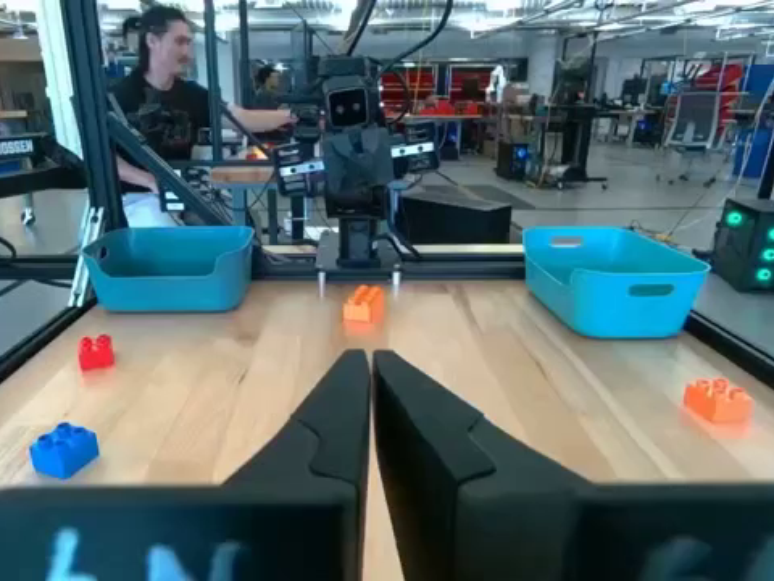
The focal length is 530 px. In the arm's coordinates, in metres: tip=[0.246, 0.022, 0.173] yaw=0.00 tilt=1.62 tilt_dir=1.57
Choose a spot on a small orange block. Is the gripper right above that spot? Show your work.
Small orange block: at (718, 401)
Where the gripper would land: below the image
Gap right in the image ≈ 0.304 m
Gap up in the image ≈ 0.280 m
Image right, in the arm's axes = (cos(yaw), sin(yaw)) = (cos(0.00), sin(0.00)) = (1.000, 0.000)
Image up, in the arm's axes = (-sin(yaw), cos(yaw)) = (0.000, 1.000)
Move = gap right · image right + gap up · image up = 0.304 · (1.000, 0.000) + 0.280 · (0.000, 1.000) = (0.304, 0.280) m
Target = tip + move = (0.246, 0.022) + (0.304, 0.280) = (0.550, 0.302) m
Distance to move = √(0.304² + 0.280²) = 0.413 m
Lined up (within 0.02 m)? 0.413 ≥ 0.02, so no
